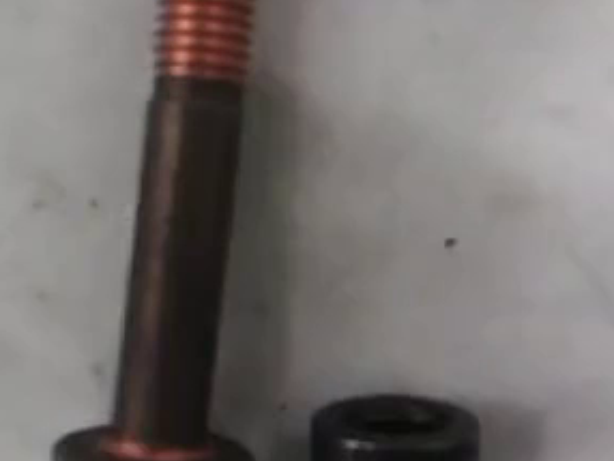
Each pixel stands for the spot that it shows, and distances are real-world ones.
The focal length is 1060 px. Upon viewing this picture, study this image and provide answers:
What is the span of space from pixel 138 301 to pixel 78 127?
2.0 cm

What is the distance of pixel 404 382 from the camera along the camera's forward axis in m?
0.116

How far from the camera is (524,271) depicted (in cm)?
11.4

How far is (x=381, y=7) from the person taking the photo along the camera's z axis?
11.1cm

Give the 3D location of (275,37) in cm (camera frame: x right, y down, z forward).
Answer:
(-0.3, -2.0, 11.2)

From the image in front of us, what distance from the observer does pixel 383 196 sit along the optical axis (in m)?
0.113

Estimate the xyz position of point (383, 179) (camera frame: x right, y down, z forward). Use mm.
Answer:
(8, -5, 113)

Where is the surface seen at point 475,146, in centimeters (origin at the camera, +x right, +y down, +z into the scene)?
(1.8, -0.9, 11.2)

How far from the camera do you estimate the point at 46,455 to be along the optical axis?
0.389 ft

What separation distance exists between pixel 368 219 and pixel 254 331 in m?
0.017

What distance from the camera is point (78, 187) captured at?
0.115 m

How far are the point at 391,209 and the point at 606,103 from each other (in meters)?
0.025

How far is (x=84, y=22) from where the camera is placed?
112 mm

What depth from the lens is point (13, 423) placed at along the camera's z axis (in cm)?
11.8

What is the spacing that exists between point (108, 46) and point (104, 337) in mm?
31

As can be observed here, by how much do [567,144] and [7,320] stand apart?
0.063 m

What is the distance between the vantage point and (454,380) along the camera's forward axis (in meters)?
0.116
